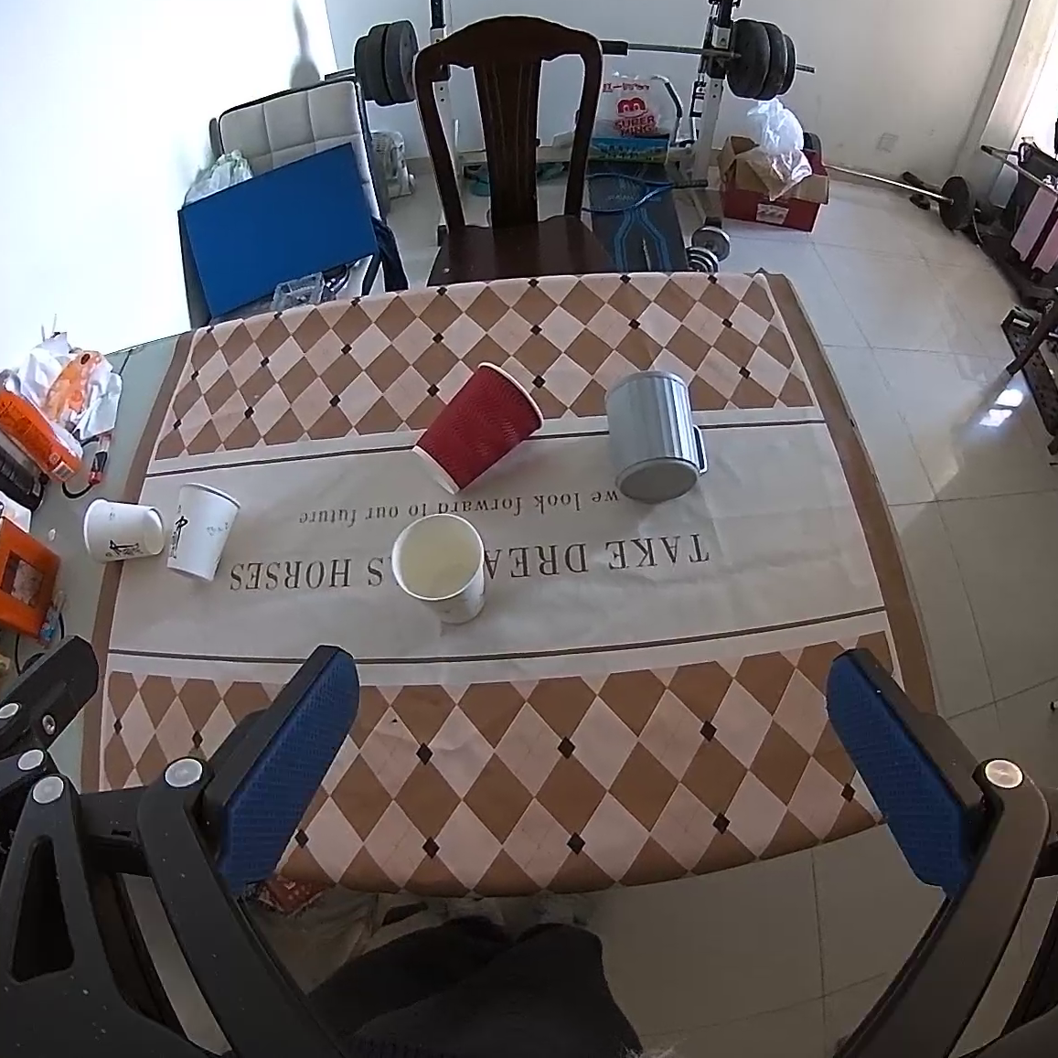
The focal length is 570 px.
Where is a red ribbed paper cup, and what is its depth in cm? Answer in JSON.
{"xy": [491, 416], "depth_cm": 53.4}
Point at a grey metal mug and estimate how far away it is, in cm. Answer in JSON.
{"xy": [658, 453], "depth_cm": 51.2}
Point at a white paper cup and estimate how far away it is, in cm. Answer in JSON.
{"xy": [440, 552], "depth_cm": 45.6}
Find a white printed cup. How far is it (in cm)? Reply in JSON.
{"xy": [120, 531], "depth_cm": 47.1}
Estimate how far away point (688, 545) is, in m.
0.550
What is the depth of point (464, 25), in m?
1.696
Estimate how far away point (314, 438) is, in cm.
60.3
